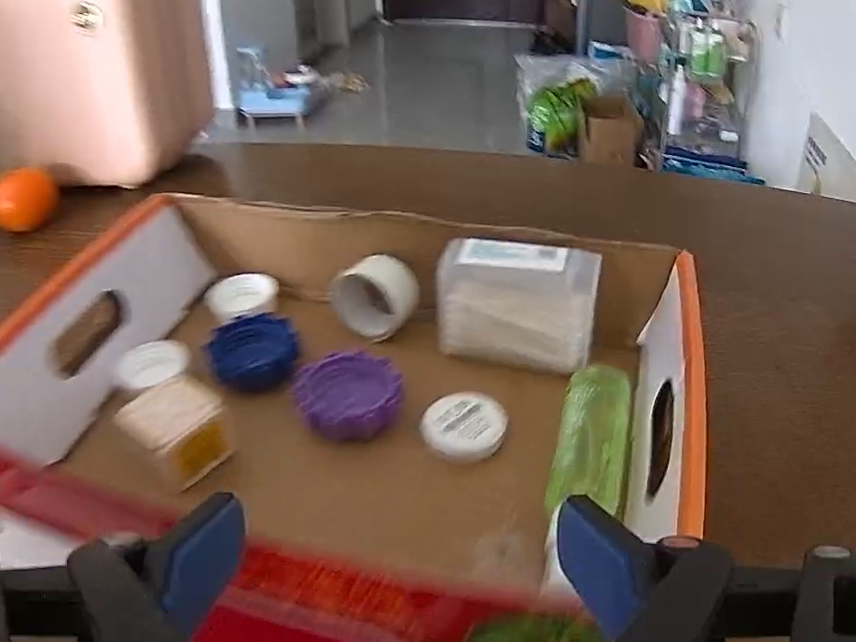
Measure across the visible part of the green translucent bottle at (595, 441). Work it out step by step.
True span ~ 3.1 cm
Opposite edges: (558, 439), (627, 444)
Span in pixels = sqrt((627 - 558)**2 + (444 - 439)**2) = 69 px
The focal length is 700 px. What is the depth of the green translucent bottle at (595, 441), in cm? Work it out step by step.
Distance from the camera = focal length * true span / span in pixels = 700 * 3.1 / 69 = 31.4 cm
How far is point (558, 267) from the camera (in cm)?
33.7
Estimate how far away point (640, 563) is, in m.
0.10
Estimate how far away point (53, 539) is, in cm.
26.7
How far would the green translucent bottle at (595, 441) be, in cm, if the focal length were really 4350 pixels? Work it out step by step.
Distance from the camera = focal length * true span / span in pixels = 4350 * 3.1 / 69 = 195.4 cm
